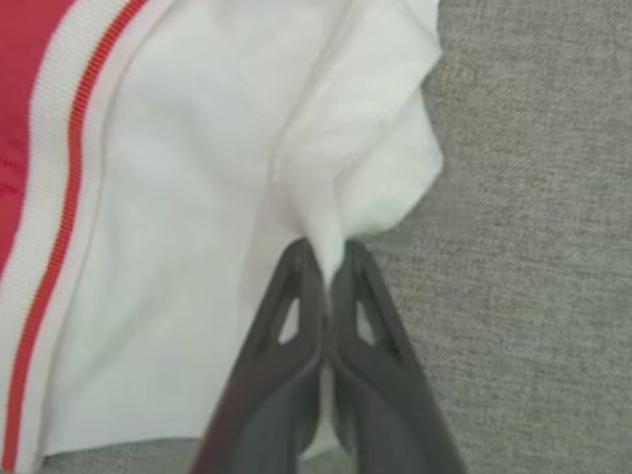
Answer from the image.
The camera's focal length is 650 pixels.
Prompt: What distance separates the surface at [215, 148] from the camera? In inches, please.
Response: 6

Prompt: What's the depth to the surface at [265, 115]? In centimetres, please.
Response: 14

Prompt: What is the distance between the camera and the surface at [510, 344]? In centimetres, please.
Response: 15

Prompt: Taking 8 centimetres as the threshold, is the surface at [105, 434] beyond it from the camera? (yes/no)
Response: yes

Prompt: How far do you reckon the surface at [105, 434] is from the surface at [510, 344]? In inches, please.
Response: 4

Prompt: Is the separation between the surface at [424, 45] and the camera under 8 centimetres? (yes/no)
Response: no

